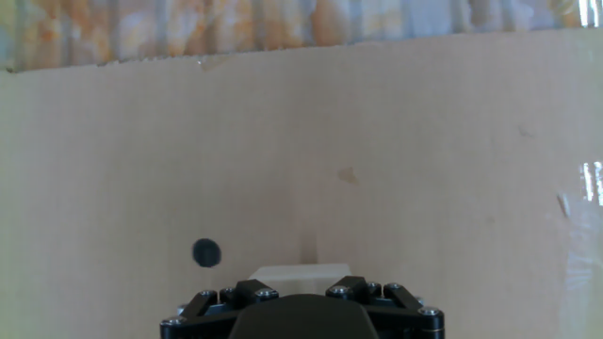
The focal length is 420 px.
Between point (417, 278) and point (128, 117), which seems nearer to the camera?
point (417, 278)

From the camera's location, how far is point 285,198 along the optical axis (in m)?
0.33

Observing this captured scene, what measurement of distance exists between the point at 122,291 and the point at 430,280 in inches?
9.16

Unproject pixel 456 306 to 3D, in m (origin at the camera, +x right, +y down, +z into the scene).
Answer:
(0.112, 0.097, 0.317)

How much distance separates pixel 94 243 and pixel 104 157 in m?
0.07

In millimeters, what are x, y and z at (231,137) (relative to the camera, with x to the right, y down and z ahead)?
(-58, -30, 335)

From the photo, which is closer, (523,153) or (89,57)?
(523,153)

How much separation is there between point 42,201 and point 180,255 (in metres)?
0.12

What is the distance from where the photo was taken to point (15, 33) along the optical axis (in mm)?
358

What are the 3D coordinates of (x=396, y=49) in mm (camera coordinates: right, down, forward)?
(72, -100, 339)

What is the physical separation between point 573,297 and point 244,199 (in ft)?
0.84

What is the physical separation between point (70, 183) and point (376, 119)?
0.25 metres

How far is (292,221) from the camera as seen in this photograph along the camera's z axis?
327 millimetres

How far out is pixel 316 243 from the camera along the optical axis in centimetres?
32.4

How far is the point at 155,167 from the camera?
33.5 centimetres

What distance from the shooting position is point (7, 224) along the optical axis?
334 millimetres

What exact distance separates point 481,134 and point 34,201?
35.3 cm

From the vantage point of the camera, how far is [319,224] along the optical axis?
32.6 centimetres

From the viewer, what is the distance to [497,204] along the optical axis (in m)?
0.32

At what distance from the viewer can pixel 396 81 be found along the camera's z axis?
13.21 inches
